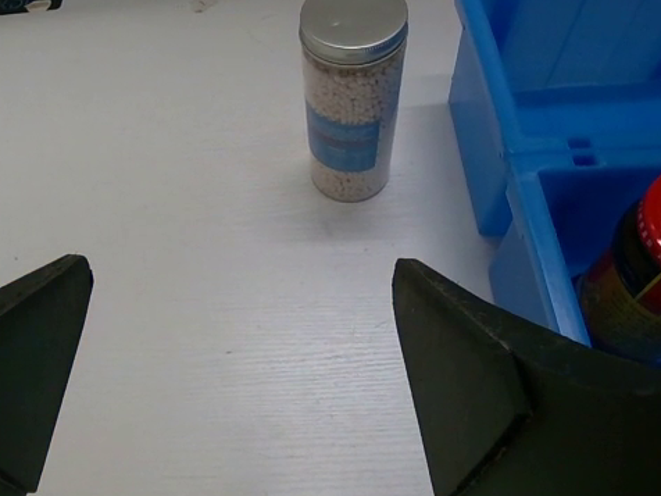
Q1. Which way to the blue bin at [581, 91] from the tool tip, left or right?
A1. Right

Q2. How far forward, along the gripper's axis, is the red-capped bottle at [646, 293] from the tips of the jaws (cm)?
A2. 3.9 centimetres

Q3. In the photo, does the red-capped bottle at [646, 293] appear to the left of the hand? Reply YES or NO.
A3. NO

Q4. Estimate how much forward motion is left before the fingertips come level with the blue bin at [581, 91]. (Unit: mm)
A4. 261 millimetres

